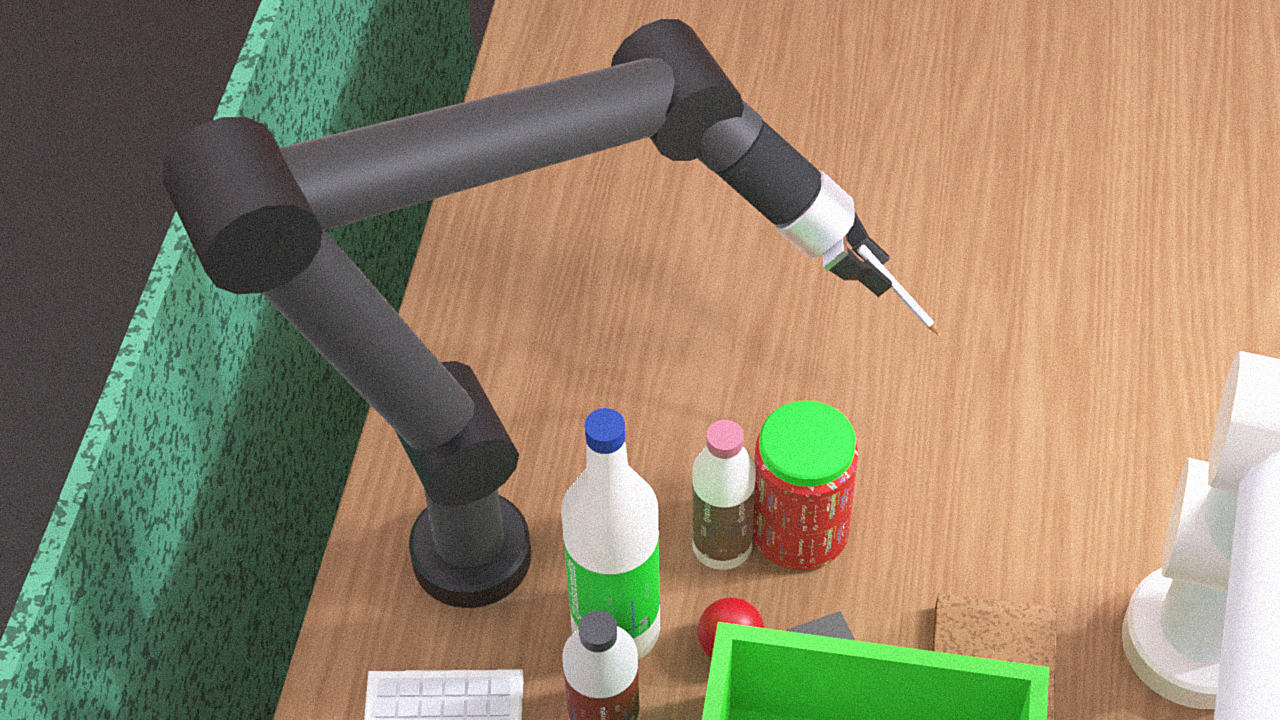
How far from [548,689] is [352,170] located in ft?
1.780

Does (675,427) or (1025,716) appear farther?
(675,427)

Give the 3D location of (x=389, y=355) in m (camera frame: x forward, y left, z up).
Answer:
(1.472, 0.182, 0.003)

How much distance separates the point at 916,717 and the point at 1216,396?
1.513 ft

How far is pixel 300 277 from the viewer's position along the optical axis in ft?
4.468

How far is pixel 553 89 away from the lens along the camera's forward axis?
1528mm

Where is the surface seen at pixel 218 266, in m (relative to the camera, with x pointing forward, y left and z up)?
(1.299, 0.270, 0.060)

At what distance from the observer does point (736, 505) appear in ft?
5.554

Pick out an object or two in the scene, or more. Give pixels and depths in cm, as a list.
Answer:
- jar (804, 485): 166.3 cm
- pencil (899, 290): 175.4 cm

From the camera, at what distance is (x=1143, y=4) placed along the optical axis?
2.188 meters

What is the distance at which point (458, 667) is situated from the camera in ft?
5.639

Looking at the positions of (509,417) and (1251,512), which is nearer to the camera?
(1251,512)

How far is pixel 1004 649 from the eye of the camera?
1691 millimetres

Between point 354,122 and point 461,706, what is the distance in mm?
904

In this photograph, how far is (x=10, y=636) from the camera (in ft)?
5.259

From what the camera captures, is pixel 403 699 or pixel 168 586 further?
pixel 168 586

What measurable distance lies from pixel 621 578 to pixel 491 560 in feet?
0.582

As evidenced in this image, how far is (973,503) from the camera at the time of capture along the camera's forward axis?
180.8cm
